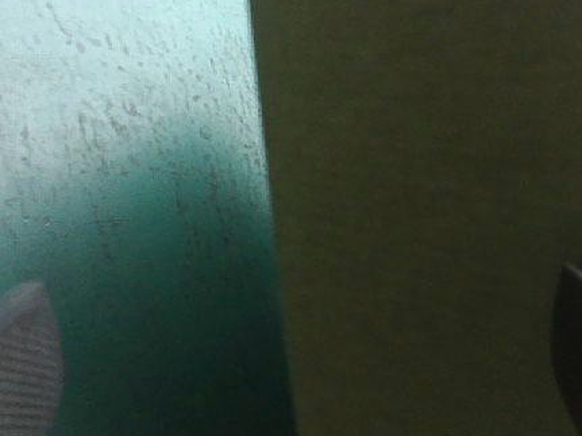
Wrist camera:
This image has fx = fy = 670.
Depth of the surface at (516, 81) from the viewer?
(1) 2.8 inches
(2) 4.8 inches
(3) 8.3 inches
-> 2
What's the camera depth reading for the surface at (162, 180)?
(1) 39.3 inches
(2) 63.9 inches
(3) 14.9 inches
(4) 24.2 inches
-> 3
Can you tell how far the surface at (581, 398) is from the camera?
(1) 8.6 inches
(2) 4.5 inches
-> 2
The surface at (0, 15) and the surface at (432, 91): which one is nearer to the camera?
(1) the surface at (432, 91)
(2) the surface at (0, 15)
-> 1
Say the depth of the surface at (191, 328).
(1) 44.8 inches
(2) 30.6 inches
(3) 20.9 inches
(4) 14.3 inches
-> 4
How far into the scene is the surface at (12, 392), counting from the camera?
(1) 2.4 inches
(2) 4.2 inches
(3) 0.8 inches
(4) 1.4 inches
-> 2
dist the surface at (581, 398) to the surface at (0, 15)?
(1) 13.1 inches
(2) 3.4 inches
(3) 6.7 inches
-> 1
